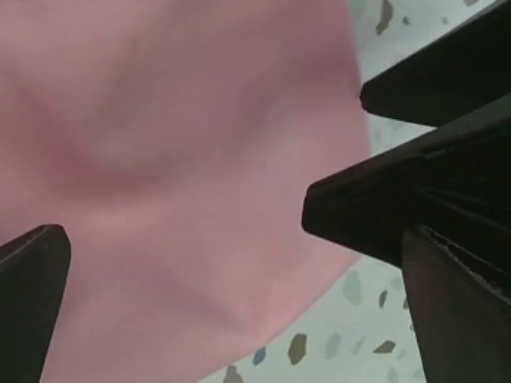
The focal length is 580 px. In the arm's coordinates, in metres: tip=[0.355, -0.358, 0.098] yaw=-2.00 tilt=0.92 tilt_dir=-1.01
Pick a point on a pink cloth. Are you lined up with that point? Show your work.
Pink cloth: at (67, 3)
Spot straight below the gripper: (135, 196)
Offset right in the picture ~ -0.026 m
Offset up in the picture ~ 0.062 m
Picture right, in the arm's axes = (cos(yaw), sin(yaw)) = (cos(-2.00), sin(-2.00)) = (-0.416, -0.909)
Picture up, in the arm's axes = (-sin(yaw), cos(yaw)) = (0.909, -0.416)
Move = offset right * picture right + offset up * picture up = -0.026 * (-0.416, -0.909) + 0.062 * (0.909, -0.416) = (0.067, -0.002) m
New position = tip + move = (0.355, -0.358) + (0.067, -0.002) = (0.422, -0.360) m
Length of the move = sqrt(0.067**2 + (-0.002)**2) = 0.067 m
Lined up (within 0.02 m)? 0.067 >= 0.02, so no
